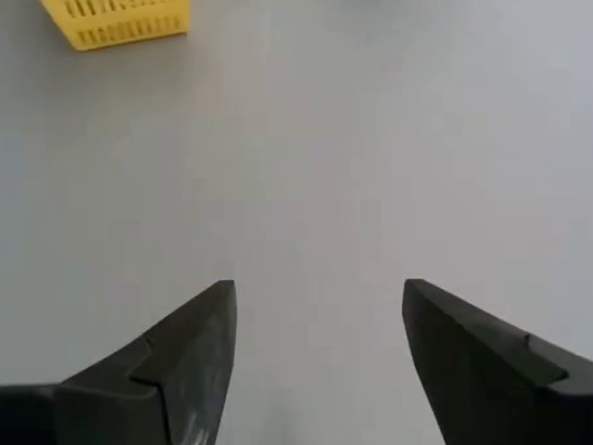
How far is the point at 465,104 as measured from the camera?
0.982 feet

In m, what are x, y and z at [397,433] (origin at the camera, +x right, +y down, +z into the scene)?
(0.043, 0.091, 0.184)

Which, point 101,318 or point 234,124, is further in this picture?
point 234,124

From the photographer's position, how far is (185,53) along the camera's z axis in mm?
320

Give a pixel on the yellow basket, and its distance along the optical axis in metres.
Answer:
[114, 16], 0.301 metres

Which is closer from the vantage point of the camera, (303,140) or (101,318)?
(101,318)

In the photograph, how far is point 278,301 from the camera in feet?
0.708

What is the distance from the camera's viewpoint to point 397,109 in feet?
0.966

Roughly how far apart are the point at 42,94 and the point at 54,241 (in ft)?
0.412

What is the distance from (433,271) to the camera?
228 millimetres

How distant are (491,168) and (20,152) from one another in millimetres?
297

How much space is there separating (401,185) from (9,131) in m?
0.255

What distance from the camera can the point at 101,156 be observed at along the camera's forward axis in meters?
0.264

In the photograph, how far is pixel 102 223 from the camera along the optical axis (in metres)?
0.238

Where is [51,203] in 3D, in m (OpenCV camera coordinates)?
(-0.143, -0.011, 0.244)

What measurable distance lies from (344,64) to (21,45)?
24.8cm

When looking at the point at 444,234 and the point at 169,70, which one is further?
the point at 169,70

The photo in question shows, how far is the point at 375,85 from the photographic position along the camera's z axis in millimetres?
307
